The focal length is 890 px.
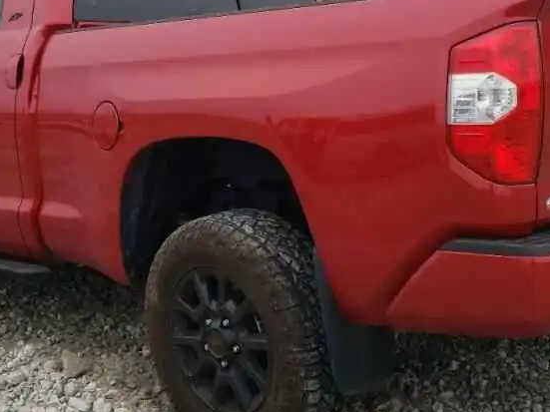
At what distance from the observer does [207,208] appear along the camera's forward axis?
3431 mm

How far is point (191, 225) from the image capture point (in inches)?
117

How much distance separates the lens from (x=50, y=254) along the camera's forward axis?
361 cm

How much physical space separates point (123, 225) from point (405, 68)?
1327 millimetres

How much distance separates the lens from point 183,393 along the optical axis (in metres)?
3.06

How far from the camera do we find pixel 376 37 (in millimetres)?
2405

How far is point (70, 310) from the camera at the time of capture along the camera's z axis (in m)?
4.42

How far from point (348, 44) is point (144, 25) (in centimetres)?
92

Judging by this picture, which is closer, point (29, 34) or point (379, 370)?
point (379, 370)

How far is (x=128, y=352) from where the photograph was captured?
3.86 metres

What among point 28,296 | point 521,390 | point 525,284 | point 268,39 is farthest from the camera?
point 28,296

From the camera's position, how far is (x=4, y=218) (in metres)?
3.64

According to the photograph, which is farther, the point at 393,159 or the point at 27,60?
the point at 27,60

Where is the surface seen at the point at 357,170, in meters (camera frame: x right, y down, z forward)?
(0.23, -0.10, 2.47)

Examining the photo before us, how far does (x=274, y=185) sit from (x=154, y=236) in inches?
20.6

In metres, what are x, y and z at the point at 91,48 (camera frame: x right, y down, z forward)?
(-0.67, -0.58, 3.23)

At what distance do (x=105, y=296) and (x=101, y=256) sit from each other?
1.28 meters

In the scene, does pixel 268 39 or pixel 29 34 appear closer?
pixel 268 39

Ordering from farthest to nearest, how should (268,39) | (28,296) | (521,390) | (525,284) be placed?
(28,296)
(521,390)
(268,39)
(525,284)

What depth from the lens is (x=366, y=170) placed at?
2443mm

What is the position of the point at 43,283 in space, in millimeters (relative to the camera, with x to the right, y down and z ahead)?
(-1214, 402, 4747)

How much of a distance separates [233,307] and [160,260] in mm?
328

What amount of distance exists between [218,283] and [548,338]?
1623mm
